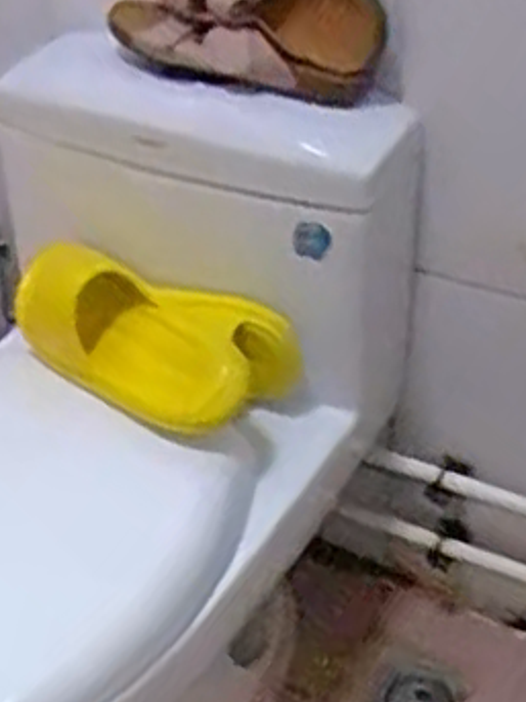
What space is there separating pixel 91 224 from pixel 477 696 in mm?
681

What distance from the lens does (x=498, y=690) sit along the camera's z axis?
51.48 inches

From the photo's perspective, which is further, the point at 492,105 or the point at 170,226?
the point at 170,226

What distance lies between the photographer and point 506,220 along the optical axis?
3.548 ft

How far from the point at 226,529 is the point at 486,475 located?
0.973 feet

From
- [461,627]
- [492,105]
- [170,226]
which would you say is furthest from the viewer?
[461,627]

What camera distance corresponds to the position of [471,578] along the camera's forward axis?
1.345 metres

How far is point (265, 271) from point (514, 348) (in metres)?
0.258

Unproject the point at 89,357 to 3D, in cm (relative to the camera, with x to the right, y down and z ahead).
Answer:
(-15.0, 0.6, 102.7)

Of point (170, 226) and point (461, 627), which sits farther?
point (461, 627)

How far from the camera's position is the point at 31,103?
1184mm

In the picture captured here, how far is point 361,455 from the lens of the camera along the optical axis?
1.289m

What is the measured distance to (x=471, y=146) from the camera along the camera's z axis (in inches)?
42.78

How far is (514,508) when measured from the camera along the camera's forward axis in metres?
1.212

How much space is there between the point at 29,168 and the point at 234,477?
0.390 m

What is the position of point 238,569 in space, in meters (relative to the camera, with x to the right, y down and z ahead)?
(-0.025, 0.226, 1.200)

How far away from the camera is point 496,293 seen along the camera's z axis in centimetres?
112.1

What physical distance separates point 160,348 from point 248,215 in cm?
20.1

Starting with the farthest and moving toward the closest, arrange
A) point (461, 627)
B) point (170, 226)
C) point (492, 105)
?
point (461, 627) → point (170, 226) → point (492, 105)

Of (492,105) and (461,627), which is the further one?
(461,627)

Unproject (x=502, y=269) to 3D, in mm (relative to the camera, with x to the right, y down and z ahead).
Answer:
(228, -78, 1106)

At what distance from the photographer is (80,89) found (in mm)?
1145

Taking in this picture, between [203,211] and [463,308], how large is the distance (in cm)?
27.5
